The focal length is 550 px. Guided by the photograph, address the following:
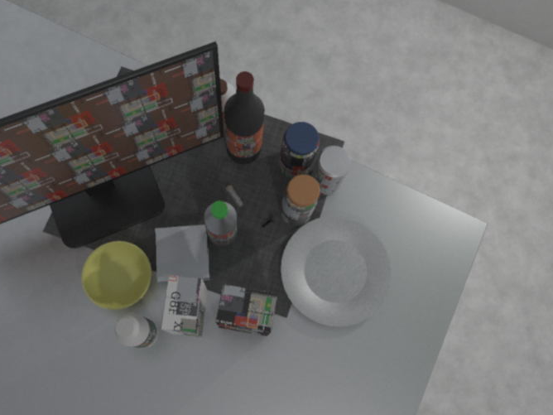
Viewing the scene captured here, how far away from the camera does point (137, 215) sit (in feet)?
3.701

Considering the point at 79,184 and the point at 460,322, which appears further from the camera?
the point at 460,322

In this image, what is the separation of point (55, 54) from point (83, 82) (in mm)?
98

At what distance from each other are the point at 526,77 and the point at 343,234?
4.506ft

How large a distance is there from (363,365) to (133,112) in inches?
25.61

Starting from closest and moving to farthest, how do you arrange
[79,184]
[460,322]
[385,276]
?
1. [79,184]
2. [385,276]
3. [460,322]

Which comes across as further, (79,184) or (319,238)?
(319,238)

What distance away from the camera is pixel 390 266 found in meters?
1.126

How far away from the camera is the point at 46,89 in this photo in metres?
1.205

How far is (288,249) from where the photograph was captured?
3.685 feet

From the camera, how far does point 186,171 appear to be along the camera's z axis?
1172mm

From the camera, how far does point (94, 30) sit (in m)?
2.044

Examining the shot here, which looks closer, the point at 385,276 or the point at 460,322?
the point at 385,276

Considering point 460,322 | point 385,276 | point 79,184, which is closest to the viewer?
point 79,184

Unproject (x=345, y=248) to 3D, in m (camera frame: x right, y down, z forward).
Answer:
(0.144, 0.085, 1.144)

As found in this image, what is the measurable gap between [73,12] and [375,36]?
115.6cm

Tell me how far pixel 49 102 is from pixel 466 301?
1526mm

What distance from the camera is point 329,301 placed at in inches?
43.76

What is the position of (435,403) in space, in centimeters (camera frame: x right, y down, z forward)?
(50.6, 62.6, 175.4)

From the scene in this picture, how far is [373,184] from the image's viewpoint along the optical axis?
1.193 metres

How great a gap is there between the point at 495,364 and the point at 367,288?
36.59 inches

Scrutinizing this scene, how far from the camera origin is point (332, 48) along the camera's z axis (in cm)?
208.6

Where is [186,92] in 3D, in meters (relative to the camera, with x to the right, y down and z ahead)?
(-0.146, -0.187, 0.884)
